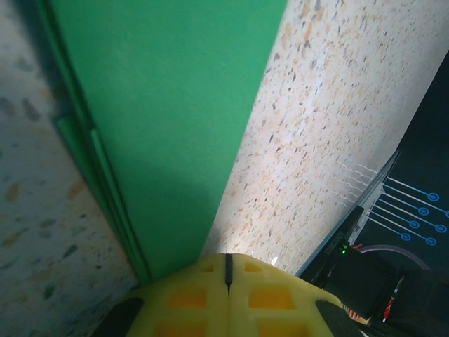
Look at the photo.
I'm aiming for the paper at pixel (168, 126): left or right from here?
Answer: The paper at pixel (168, 126)? left.
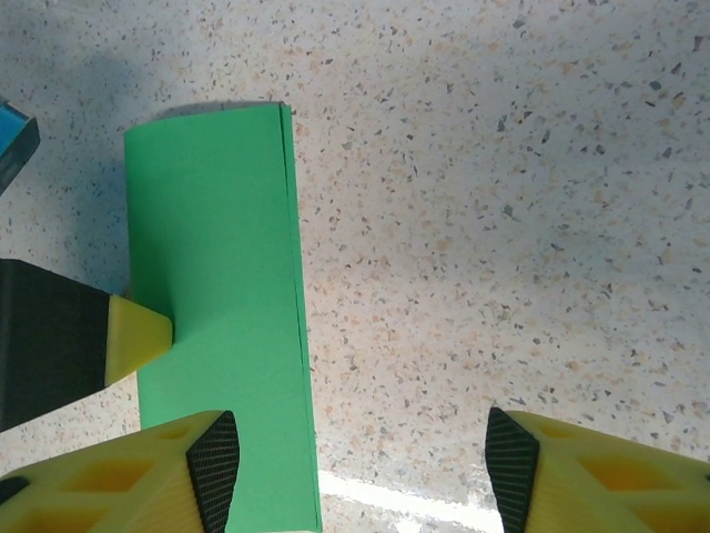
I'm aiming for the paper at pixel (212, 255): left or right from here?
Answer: The paper at pixel (212, 255)? left.
